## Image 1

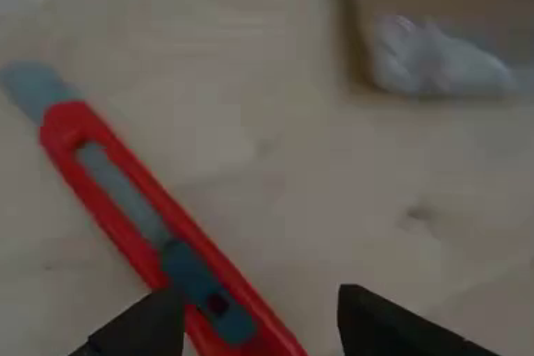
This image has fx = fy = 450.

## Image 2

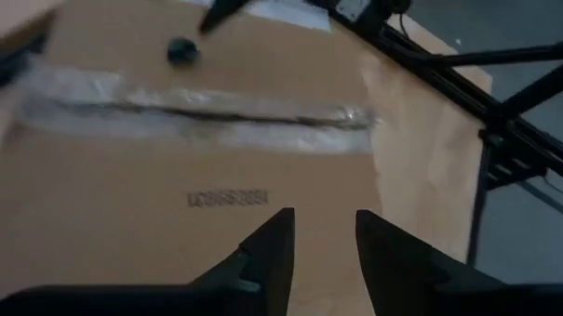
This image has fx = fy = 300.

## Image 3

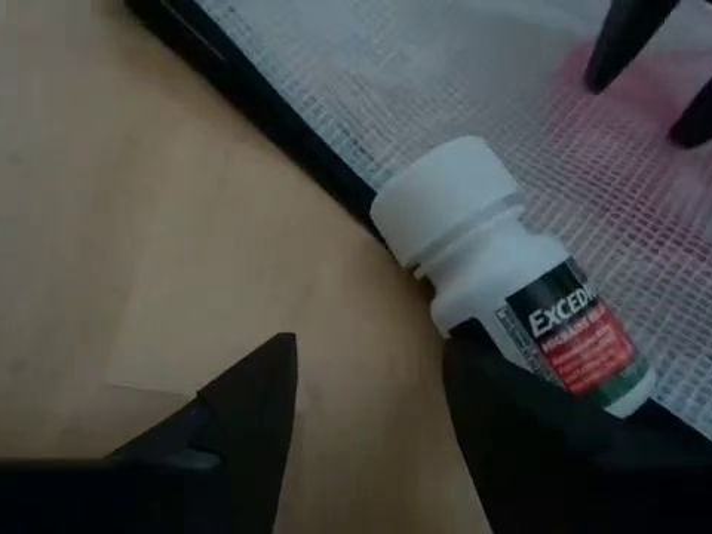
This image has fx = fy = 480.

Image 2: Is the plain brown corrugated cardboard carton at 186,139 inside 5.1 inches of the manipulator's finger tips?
no
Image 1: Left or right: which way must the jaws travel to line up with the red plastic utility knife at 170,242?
Left, no doubt.
